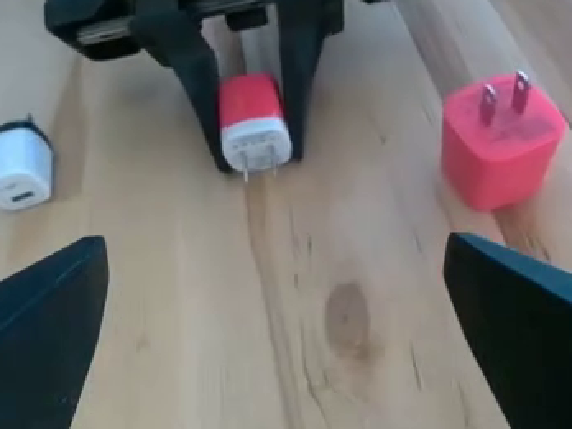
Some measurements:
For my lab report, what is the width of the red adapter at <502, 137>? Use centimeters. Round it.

5

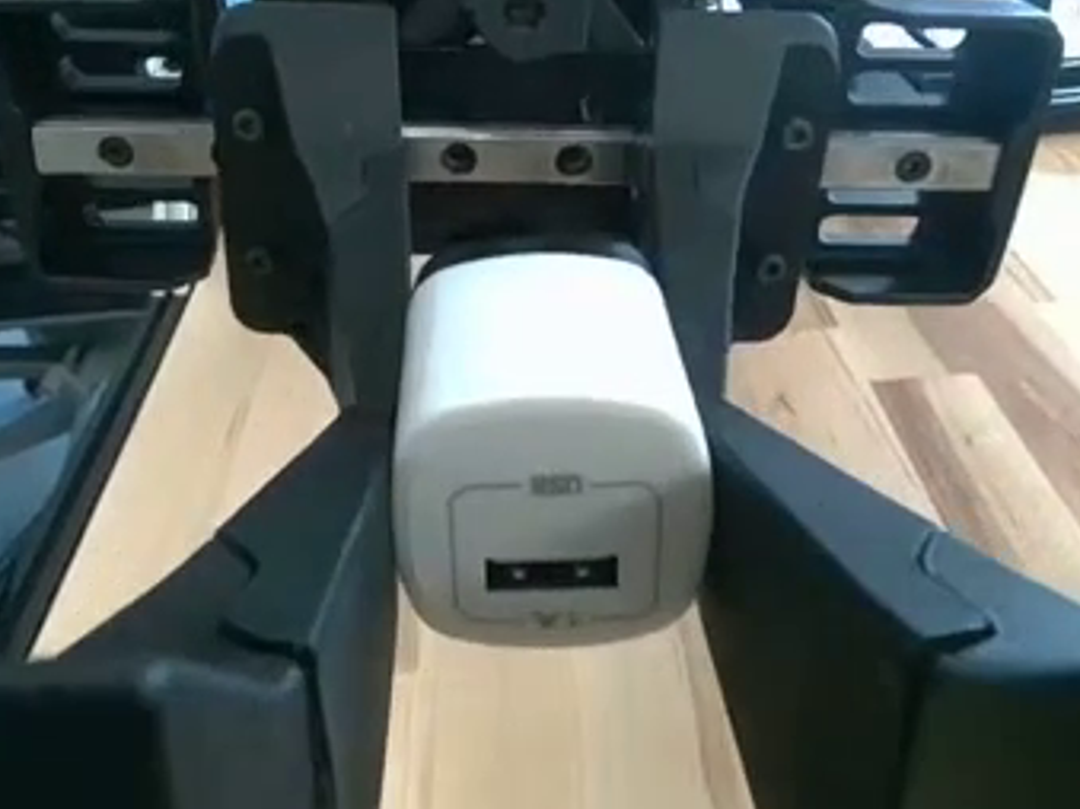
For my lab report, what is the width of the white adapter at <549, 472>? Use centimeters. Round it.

3

